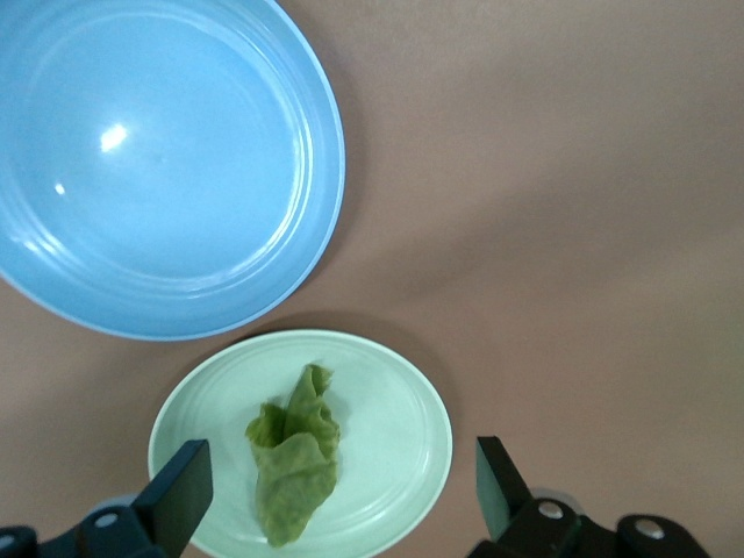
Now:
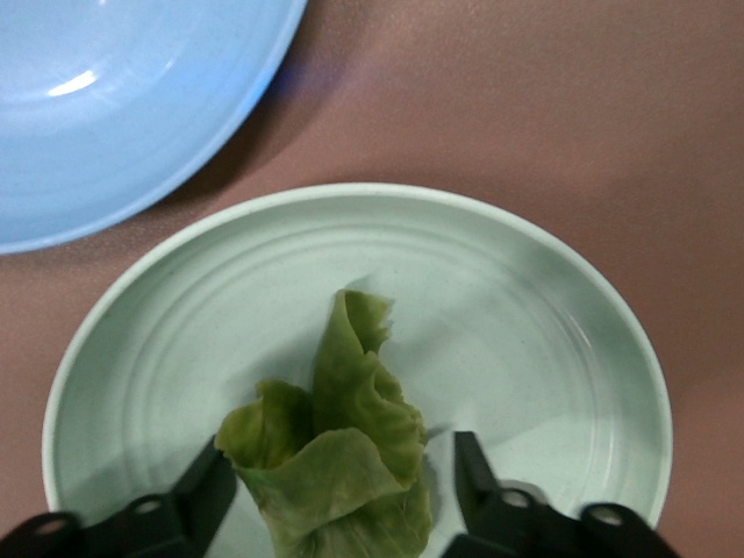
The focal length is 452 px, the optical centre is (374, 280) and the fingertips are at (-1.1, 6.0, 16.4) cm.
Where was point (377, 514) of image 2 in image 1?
[311, 473]
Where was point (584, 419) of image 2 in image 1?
[418, 438]
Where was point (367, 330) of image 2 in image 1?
[319, 385]
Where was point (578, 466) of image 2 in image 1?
[413, 460]
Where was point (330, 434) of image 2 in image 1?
[297, 435]
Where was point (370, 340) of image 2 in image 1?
[320, 389]
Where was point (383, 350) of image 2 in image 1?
[325, 394]
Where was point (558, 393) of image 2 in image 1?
[407, 425]
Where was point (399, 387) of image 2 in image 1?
[330, 412]
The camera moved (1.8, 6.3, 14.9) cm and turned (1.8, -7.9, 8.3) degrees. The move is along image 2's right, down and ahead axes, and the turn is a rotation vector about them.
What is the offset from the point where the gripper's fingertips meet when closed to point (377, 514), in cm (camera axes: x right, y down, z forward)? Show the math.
In image 1: (311, 473)
Lens distortion: small
With the camera's turn undone = (311, 473) rotated by (-1.8, 7.9, -8.3) degrees = (403, 492)
Shift in x = 403 - 377 = 26 px
Pixels from centre = 403 - 374 = 29 px
Depth = (focal length * move right - pixels from centre * move ahead) / shift = (452 * 1.8 - 29 * 14.9) / 26 = (813.6 - 432.1) / 26 = 381.5 / 26 = 14.7 cm
Right of the camera = (x - centre x) * depth / focal length = (377 - 374) * 14.7 / 452 = 0.1 cm
Down from the camera = (y - centre y) * depth / focal length = (514 - 280) * 14.7 / 452 = 7.6 cm
From the fingertips = (right, down, depth) - fingertips = (0.1, 7.6, 14.7) - (-1.1, 6.0, 16.4) = (1.2, 1.6, -1.7) cm
Between the fingers? maybe
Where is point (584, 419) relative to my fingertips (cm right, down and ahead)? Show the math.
In image 1: (418, 438)
Lens distortion: small
With the camera's turn undone = (418, 438) rotated by (-1.8, 7.9, -8.3) degrees = (507, 446)
Shift in x = 507 - 584 = -77 px
Pixels from centre = 507 - 374 = 133 px
Depth = (focal length * move right - pixels from centre * move ahead) / shift = (452 * 1.8 - 133 * 14.9) / (-77) = (813.6 - 1981.7) / (-77) = -1168.1 / (-77) = 15.2 cm
Right of the camera = (x - centre x) * depth / focal length = (584 - 374) * 15.2 / 452 = 7.1 cm
Down from the camera = (y - centre y) * depth / focal length = (419 - 280) * 15.2 / 452 = 4.7 cm
From the fingertips = (right, down, depth) - fingertips = (7.1, 4.7, 15.2) - (-1.1, 6.0, 16.4) = (8.2, -1.3, -1.2) cm
Between the fingers? no
